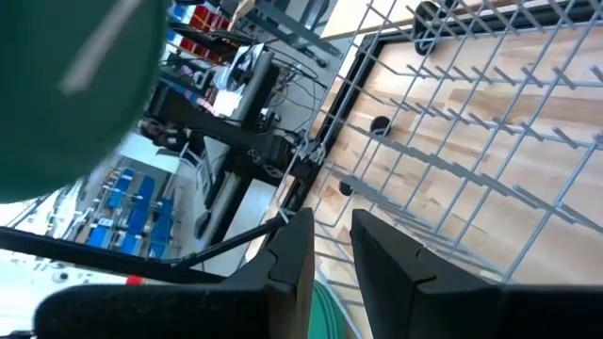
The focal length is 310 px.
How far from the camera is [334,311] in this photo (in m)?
0.510

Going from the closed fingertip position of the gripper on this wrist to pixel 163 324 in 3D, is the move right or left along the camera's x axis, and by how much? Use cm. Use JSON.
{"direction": "left", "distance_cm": 2.7}

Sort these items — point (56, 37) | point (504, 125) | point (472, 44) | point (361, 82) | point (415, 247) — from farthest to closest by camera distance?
1. point (361, 82)
2. point (472, 44)
3. point (504, 125)
4. point (56, 37)
5. point (415, 247)

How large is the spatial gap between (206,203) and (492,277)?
3.356 feet

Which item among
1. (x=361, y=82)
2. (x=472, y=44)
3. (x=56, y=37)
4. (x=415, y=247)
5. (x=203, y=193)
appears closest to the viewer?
(x=415, y=247)

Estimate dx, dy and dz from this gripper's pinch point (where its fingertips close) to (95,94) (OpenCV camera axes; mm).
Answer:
(-142, -67, 79)

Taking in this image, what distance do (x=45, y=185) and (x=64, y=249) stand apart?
57.3 cm

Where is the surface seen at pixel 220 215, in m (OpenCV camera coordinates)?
(-0.301, 0.152, 1.077)

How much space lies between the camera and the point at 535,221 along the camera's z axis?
332 mm

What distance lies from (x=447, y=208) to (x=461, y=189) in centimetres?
3.3

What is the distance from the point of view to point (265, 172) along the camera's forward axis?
1072mm

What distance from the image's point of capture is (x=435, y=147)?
48.8 cm

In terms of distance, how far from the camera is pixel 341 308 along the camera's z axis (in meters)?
0.524

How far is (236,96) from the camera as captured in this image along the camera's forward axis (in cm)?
109.7

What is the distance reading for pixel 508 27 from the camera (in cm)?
43.4

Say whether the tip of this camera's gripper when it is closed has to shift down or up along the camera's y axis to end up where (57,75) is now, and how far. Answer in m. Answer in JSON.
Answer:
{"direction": "up", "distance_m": 0.071}

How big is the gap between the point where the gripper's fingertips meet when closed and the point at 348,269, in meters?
0.480

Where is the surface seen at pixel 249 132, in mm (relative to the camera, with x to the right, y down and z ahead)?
(-135, -94, 727)

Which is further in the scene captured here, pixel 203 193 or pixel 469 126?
pixel 203 193

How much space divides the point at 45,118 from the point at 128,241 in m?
5.429

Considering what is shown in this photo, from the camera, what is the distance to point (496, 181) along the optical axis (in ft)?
1.209

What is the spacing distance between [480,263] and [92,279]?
174.50 inches

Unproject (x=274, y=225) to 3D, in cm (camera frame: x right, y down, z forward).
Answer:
(-8.1, 13.8, 78.6)

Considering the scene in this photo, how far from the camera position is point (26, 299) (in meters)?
3.312

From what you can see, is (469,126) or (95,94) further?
(469,126)

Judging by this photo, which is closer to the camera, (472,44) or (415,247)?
(415,247)

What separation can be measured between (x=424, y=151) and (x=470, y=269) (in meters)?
0.203
